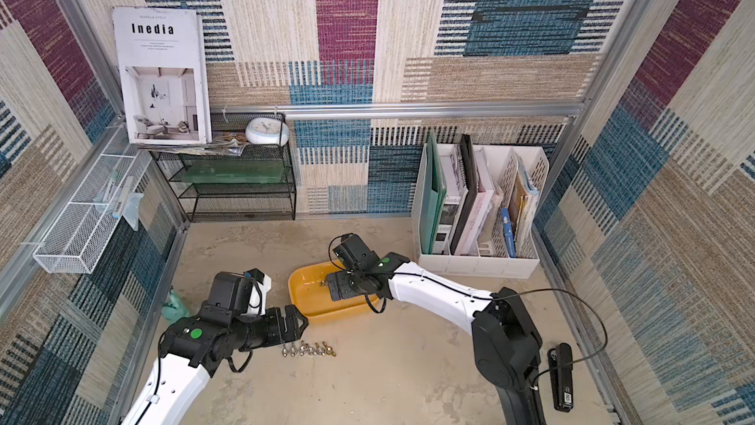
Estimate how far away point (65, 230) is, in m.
0.708
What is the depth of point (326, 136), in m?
1.046
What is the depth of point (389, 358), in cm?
91.5
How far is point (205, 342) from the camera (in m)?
0.498
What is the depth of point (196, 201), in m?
1.167
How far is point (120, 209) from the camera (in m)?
0.766
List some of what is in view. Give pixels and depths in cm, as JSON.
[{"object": "green folder", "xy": [434, 199], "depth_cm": 85.6}, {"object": "white file organizer box", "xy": [482, 206], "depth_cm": 95.8}, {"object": "white round clock", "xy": [259, 129], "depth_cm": 91.8}, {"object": "black wire shelf rack", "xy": [207, 178], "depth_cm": 95.1}, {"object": "Inedia white magazine", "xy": [167, 99], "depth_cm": 80.0}, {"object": "black binder", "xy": [465, 141], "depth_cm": 97.2}]
